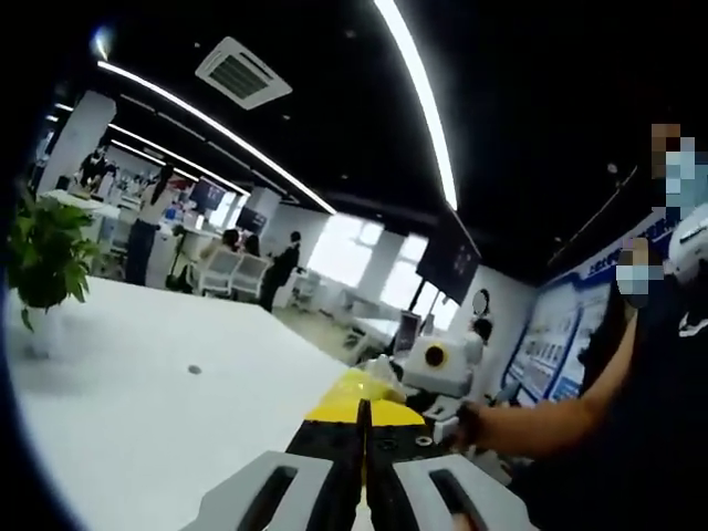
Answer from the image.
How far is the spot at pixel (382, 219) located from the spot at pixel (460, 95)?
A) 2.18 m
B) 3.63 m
B
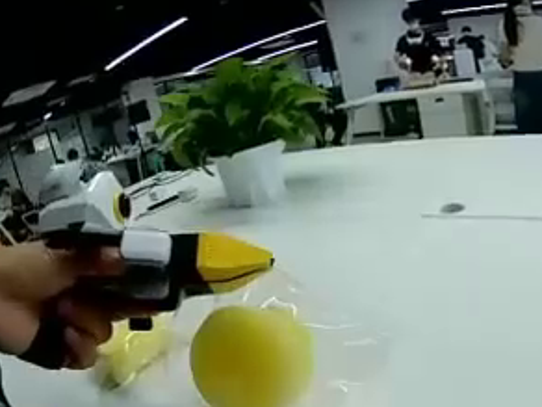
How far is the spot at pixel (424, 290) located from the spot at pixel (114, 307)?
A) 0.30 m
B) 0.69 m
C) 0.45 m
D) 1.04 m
A
